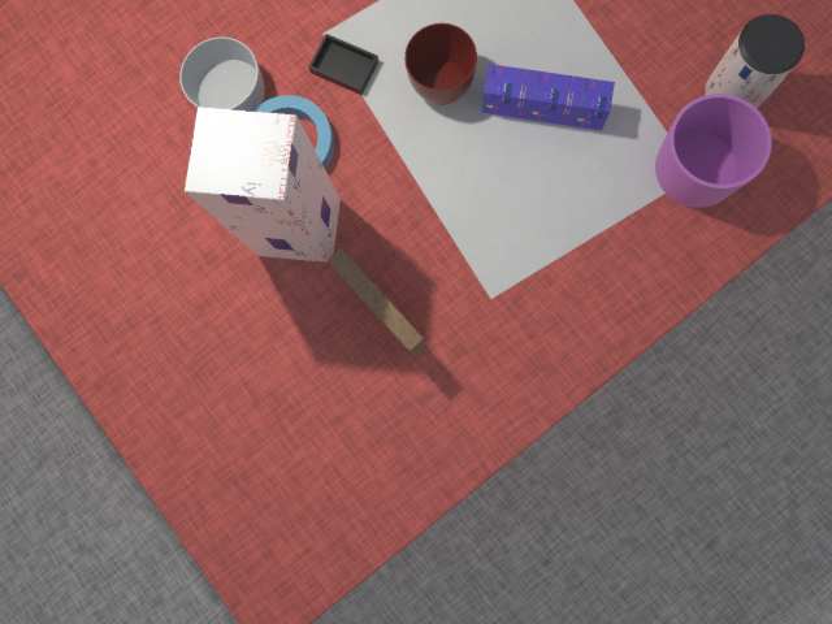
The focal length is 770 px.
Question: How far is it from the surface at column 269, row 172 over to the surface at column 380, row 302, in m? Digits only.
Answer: 0.20

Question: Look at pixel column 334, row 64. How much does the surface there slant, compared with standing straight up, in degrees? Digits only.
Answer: 90

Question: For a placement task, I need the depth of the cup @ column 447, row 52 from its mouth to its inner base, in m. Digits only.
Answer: 0.06

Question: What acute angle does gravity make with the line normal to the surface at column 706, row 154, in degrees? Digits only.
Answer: 0

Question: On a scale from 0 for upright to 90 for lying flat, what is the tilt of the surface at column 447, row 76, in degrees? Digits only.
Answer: 90

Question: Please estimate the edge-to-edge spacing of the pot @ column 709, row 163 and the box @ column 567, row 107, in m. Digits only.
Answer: 0.07

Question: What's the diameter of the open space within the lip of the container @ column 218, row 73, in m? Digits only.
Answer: 0.09

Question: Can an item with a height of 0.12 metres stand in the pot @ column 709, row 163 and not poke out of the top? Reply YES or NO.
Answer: NO

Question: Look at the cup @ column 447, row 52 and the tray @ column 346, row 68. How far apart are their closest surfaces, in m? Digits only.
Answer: 0.05

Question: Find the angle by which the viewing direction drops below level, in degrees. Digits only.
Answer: 80

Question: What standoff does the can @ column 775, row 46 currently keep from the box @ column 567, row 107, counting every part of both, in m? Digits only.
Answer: 0.11

